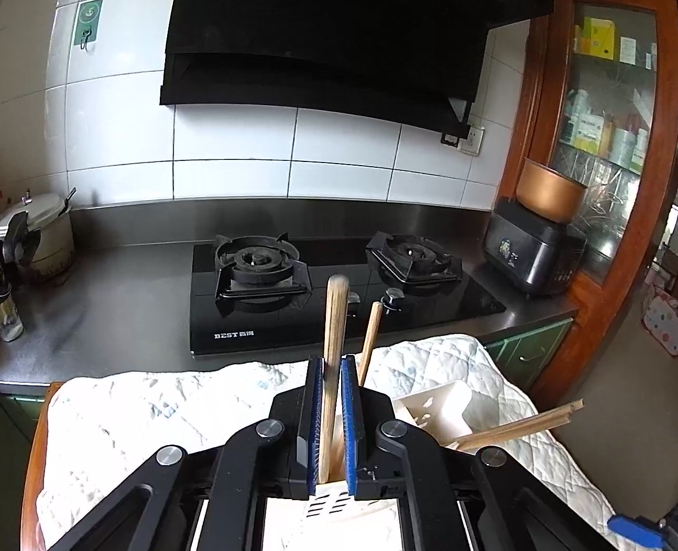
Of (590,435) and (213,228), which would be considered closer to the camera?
(213,228)

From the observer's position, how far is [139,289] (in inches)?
24.18

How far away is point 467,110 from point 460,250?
0.482 meters

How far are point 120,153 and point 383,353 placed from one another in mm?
811

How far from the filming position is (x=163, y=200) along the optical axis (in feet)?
2.536

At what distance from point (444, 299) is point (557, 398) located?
2.369ft

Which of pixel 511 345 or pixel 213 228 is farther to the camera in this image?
pixel 213 228

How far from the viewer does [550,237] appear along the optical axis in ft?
2.493

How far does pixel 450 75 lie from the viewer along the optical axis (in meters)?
0.788

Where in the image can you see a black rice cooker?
[534,253]

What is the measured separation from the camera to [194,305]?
598mm

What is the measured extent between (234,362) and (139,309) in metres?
0.250

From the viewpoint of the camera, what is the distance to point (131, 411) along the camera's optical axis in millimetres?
340

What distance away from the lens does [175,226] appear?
80.7cm

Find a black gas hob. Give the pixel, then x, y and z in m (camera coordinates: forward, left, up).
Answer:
(313, 315), at (0.641, 0.051, -0.080)

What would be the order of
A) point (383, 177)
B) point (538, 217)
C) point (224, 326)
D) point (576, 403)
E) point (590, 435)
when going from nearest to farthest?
point (576, 403) → point (224, 326) → point (538, 217) → point (383, 177) → point (590, 435)

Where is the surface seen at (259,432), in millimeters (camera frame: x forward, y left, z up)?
(74, 20, -40)

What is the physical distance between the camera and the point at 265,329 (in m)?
0.579

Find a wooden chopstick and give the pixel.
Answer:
(333, 342)

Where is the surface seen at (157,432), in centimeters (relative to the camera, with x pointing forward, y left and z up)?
(32.8, 23.0, -19.8)
